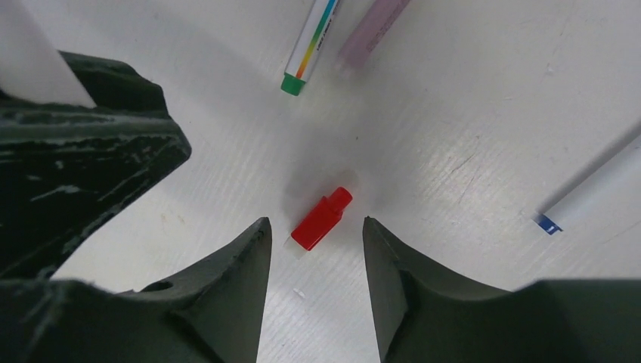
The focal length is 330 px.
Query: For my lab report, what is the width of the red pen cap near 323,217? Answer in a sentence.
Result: In reality, the red pen cap near 323,217 is 1.3 cm wide.
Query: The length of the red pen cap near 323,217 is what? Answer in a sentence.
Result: From one end to the other, the red pen cap near 323,217 is roughly 3.5 cm.
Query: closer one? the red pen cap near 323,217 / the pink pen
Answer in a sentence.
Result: Between the red pen cap near 323,217 and the pink pen, the lens is nearest to the pink pen.
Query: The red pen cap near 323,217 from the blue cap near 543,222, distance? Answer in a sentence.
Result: Going straight from the red pen cap near 323,217 to the blue cap near 543,222 covers 9.8 cm.
